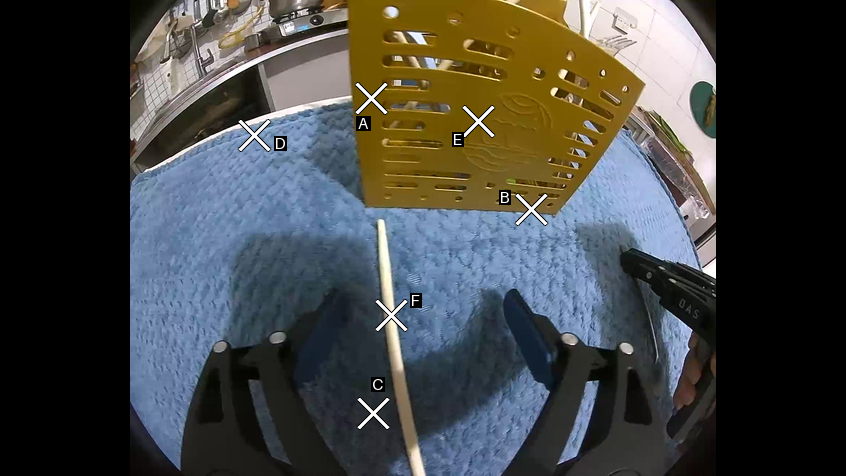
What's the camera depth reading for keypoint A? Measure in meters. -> 0.081 metres
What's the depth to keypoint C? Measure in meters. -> 0.084 metres
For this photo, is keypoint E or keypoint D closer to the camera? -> Keypoint E
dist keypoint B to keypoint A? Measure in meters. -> 0.133 metres
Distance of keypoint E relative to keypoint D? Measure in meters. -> 0.231 metres
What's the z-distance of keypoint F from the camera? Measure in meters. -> 0.111 metres
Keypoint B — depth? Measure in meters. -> 0.156 metres
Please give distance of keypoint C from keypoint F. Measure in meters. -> 0.055 metres
